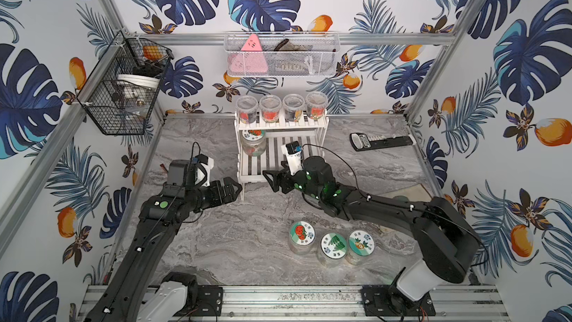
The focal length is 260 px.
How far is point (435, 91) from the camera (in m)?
1.105
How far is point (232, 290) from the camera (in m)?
0.794
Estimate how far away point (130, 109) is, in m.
0.863
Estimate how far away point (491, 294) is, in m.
0.783
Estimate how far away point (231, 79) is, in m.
1.146
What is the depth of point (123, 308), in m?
0.407
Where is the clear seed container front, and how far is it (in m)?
(270, 106), 0.795 m
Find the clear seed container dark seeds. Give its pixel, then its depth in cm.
(294, 104), 80.1 cm
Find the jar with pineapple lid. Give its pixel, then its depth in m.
(362, 244), 0.785 m
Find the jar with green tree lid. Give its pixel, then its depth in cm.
(331, 252), 77.2 cm
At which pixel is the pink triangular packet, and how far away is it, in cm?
(250, 59), 96.2 cm
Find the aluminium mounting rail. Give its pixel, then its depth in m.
(243, 303), 0.772 m
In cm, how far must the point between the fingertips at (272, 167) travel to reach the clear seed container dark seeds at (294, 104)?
21.2
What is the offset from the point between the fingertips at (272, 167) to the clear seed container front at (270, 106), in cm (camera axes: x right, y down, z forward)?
-0.5, -19.0, -4.6
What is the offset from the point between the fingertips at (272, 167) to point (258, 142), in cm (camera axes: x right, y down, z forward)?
-4.6, -8.2, 3.8
